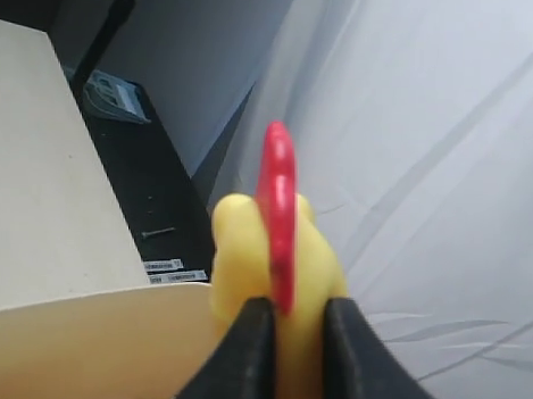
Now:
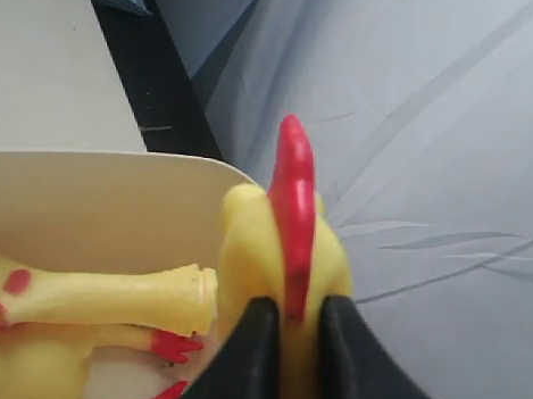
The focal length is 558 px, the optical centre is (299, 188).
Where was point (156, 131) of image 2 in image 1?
[158, 234]
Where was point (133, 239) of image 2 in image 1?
[124, 369]
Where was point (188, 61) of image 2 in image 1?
[187, 160]
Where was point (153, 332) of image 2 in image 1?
out of view
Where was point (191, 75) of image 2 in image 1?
[191, 173]
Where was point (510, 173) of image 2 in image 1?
[492, 260]
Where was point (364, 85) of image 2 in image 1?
[347, 180]
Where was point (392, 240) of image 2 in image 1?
[390, 333]
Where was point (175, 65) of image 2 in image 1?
[175, 166]
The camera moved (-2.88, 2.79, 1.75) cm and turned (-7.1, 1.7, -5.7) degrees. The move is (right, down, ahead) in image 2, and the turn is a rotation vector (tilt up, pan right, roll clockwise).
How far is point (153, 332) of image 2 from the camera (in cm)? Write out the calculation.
Match in image 1: out of view, so can't triangulate
Depth ≈ 41.6 cm
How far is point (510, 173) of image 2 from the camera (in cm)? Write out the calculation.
Match in image 1: (492, 260)
Lens distortion: small
Corrected for the turn = (492, 260) rotated by (7.1, -1.7, 5.7) degrees = (467, 208)
Disparity in x = 467 - 510 = -43 px
Pixels from centre = 467 - 299 = 168 px
Depth = (focal length × move right - pixels from centre × move ahead) / disparity = (558 × (-2.88) - 168 × 1.75) / (-43) = (-1607.04 - 294) / (-43) = -1901.04 / (-43) = 44.2 cm
